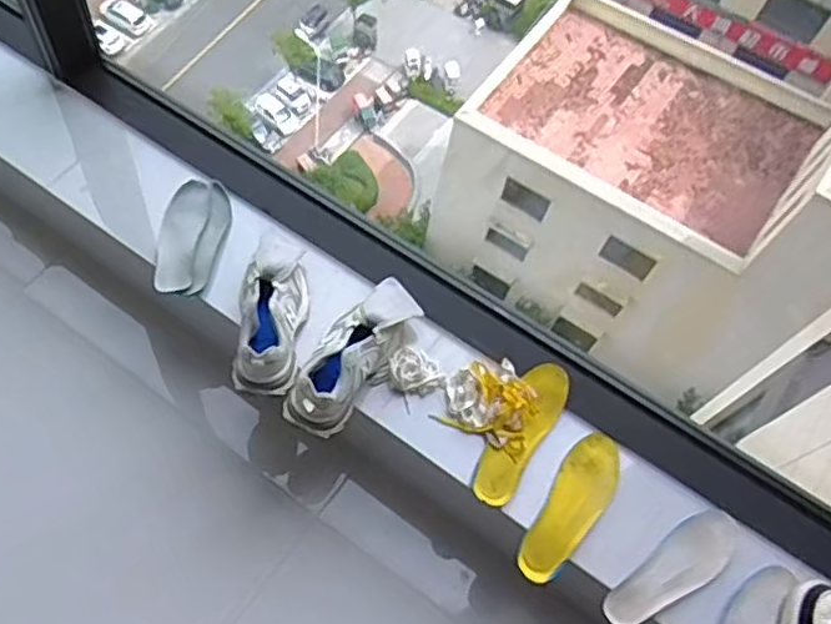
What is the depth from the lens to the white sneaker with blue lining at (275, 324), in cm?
126.7
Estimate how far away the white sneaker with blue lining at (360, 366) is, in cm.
123.3
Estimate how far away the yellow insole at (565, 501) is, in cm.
116.3
